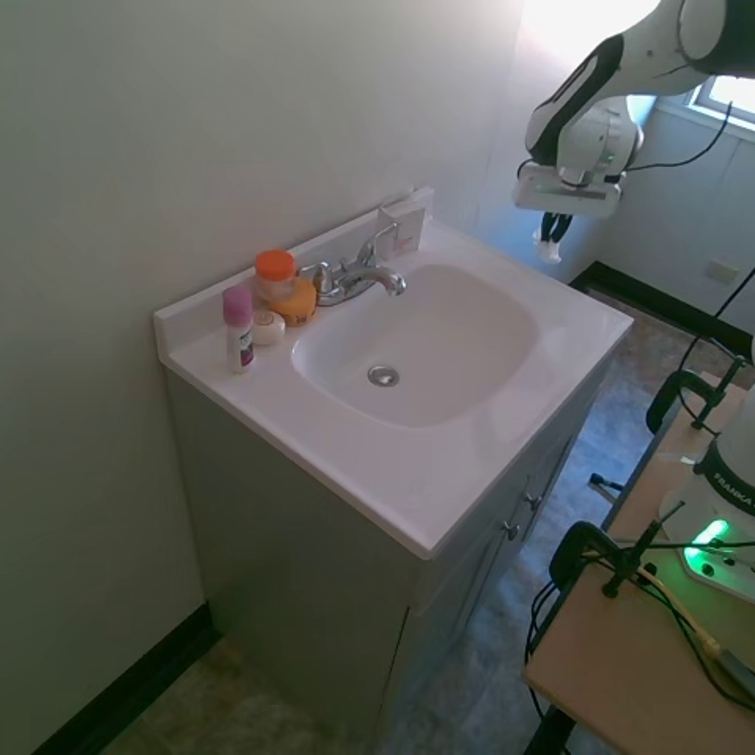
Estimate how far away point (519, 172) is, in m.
1.124
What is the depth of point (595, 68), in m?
0.828
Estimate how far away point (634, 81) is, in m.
0.798
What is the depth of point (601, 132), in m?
0.952
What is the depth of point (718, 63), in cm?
74.3
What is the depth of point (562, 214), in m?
1.183
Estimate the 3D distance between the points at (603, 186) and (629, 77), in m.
0.338
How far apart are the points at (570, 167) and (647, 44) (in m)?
0.240
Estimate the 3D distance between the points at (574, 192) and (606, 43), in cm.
35.2
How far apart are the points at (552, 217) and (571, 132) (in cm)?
25.8
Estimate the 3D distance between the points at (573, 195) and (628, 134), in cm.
19.8
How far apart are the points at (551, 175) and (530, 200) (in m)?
0.057
